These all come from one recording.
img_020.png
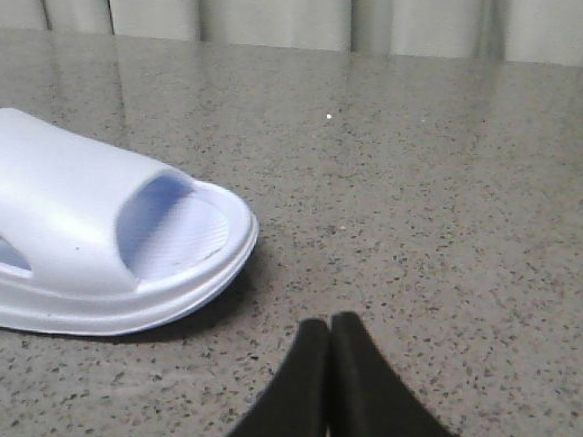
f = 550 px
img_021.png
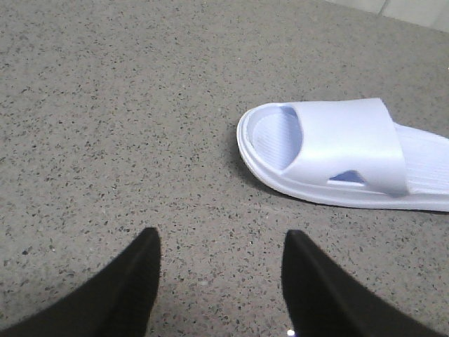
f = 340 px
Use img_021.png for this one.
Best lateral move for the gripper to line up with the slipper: right.
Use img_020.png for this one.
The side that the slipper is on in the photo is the left.
